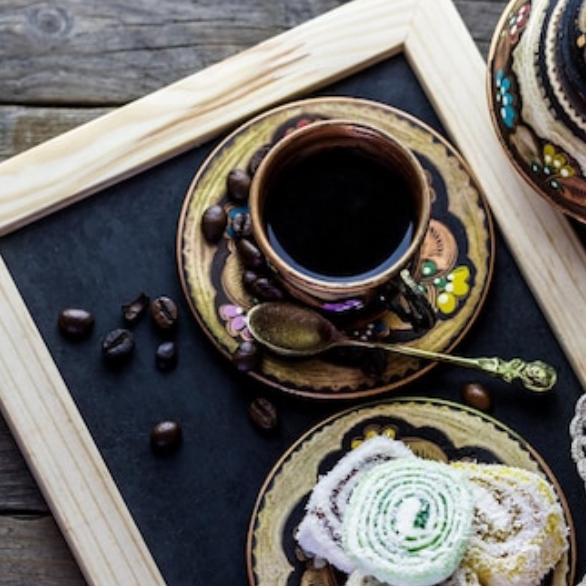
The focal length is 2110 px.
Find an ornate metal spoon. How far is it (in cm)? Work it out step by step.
Pixel: (323, 335)
Endpoints: (246, 321), (555, 379)
Apparent size = √((555 − 246)² + (379 − 321)²) = 314 px
True size ≈ 11.3 cm
Depth = focal length × true size ÷ apparent size = 2110 × 11.3 ÷ 314 = 75.9 cm
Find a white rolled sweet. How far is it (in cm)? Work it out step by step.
Pixel: (337, 499)
Endpoints: (308, 552), (379, 435)
Apparent size = √((379 − 308)² + (552 − 435)²) = 137 px
True size ≈ 4.8 cm
Depth = focal length × true size ÷ apparent size = 2110 × 4.8 ÷ 137 = 73.9 cm
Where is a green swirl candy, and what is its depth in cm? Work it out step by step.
Pixel: (408, 523)
Endpoints: (361, 570), (461, 474)
Apparent size = √((461 − 361)² + (570 − 474)²) = 139 px
True size ≈ 4.8 cm
Depth = focal length × true size ÷ apparent size = 2110 × 4.8 ÷ 139 = 72.9 cm
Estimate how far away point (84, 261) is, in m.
0.785
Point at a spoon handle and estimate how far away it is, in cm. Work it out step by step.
Pixel: (492, 366)
Endpoints: (373, 344), (557, 379)
Apparent size = √((557 − 373)² + (379 − 344)²) = 187 px
True size ≈ 6.8 cm
Depth = focal length × true size ÷ apparent size = 2110 × 6.8 ÷ 187 = 76.7 cm
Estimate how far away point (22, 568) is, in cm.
79.5
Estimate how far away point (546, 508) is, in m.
0.739
